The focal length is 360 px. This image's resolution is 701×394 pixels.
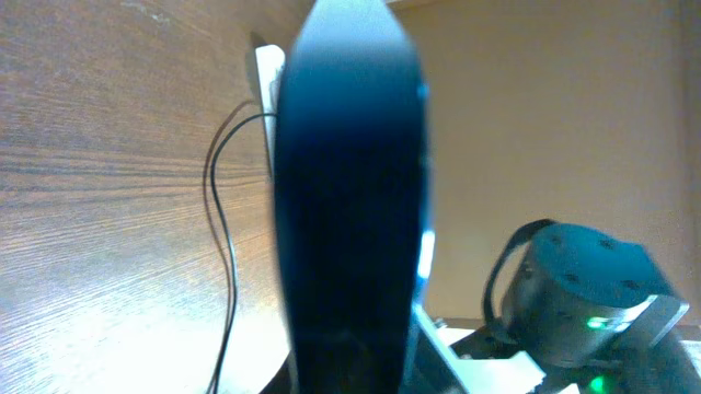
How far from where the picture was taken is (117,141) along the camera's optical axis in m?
0.285

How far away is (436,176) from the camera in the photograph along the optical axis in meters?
0.834

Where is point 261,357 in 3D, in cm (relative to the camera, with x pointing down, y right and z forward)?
(20.8, -11.8, 46.1)

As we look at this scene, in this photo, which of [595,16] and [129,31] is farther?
[595,16]

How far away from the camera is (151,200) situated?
31.2 cm

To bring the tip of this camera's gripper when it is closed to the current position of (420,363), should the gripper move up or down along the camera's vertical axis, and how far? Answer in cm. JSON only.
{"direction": "down", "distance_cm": 3.5}

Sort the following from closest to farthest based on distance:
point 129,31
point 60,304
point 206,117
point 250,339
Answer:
1. point 60,304
2. point 129,31
3. point 206,117
4. point 250,339

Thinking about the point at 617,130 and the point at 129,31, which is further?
the point at 617,130

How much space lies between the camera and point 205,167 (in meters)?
0.387

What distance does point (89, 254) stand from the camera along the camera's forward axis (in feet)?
0.831

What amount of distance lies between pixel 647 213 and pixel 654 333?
0.700 m

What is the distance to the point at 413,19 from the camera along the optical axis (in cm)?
86.0

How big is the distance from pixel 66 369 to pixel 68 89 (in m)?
0.192

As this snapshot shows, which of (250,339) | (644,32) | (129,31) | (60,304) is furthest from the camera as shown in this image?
(644,32)

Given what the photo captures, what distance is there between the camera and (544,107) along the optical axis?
762 millimetres

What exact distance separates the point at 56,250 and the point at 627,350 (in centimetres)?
35.6

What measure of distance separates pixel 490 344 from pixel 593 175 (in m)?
0.685

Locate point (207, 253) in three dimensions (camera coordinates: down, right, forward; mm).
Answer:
(59, -154, 378)

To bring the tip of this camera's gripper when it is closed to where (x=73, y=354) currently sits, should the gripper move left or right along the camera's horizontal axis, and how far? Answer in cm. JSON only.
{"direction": "left", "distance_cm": 18.6}

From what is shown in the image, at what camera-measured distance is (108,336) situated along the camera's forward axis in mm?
262

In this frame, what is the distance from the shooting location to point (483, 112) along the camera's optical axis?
80.1cm

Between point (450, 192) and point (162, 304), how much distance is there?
25.91 inches

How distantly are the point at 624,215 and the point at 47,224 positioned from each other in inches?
36.08

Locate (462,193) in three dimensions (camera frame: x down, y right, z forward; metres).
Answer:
(-0.010, 0.255, 0.818)

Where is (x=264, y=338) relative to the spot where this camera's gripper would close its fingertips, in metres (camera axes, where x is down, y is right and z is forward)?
(0.155, -0.116, 0.379)

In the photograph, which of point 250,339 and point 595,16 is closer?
point 250,339

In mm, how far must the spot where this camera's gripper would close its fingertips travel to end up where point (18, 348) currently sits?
233
